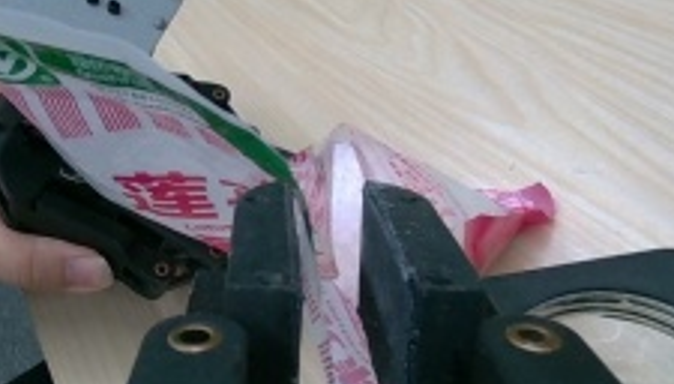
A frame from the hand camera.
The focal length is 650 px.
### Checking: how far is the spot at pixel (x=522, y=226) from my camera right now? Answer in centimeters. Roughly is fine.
approx. 27 centimeters

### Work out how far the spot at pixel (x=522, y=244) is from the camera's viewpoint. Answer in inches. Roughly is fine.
approx. 11 inches

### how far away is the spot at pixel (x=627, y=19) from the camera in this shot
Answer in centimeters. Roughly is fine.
approx. 33 centimeters

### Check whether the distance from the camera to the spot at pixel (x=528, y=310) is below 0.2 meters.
yes

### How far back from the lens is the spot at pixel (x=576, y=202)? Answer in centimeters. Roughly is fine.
approx. 27 centimeters

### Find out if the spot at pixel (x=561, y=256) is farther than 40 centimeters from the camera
no

